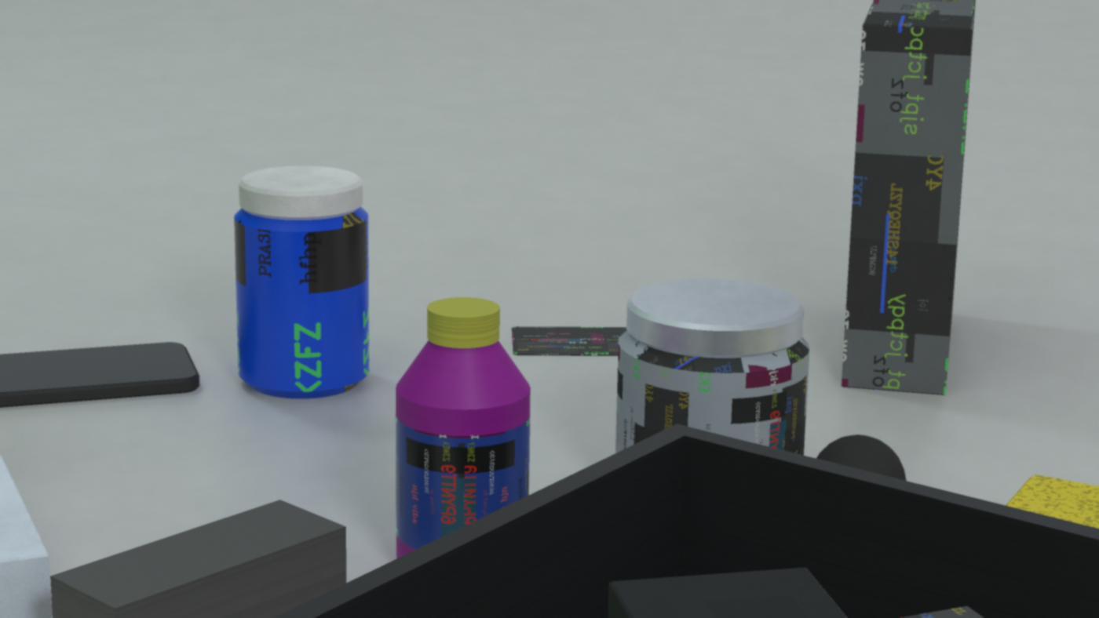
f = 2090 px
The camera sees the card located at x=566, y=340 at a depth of 120 cm.
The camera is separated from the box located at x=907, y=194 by 110 cm.
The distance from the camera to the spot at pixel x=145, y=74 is 202 cm.
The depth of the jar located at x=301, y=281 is 108 cm.
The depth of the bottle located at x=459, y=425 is 85 cm.
